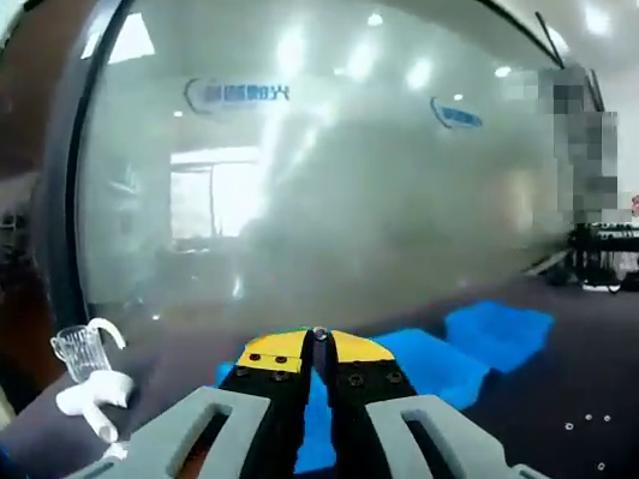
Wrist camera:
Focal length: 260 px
How far is point x=363, y=25 from me, looking through this camera?
546 mm.
How much distance separates the camera from point x=346, y=156?
546 mm.
Please verify whether the lens is less than 300 mm from point x=264, y=85.
No.
What's the depth of point x=296, y=298 in this frame?
531 mm.
camera to point x=156, y=57 distance pls
411 mm.
Can you tell how far point x=280, y=201 is from the camera?
514 mm.
What's the straight distance from point x=156, y=57 over to point x=363, y=25?
583 mm.
Along the viewing direction, how far away is point x=239, y=195?
492 mm.
